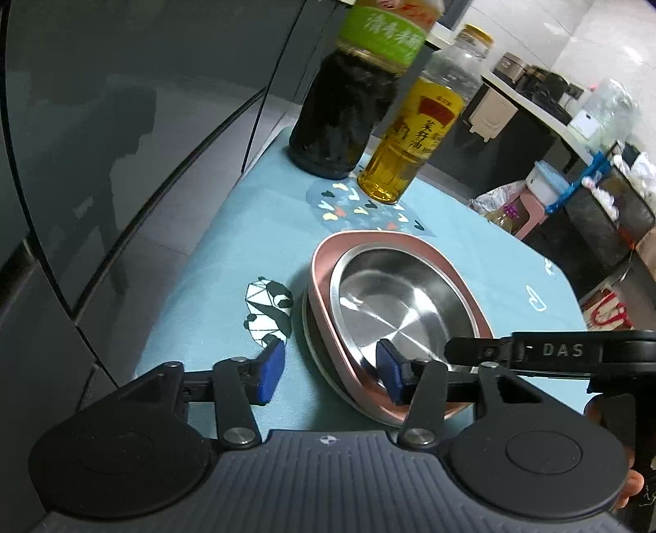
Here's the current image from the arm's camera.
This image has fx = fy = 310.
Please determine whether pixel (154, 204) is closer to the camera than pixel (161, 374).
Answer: No
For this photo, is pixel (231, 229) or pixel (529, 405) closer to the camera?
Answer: Pixel (529, 405)
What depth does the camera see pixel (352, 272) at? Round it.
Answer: 20 cm
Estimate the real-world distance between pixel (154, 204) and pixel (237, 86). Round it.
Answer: 29 cm
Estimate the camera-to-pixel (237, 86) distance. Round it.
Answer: 46 cm
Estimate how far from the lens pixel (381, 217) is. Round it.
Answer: 31 cm
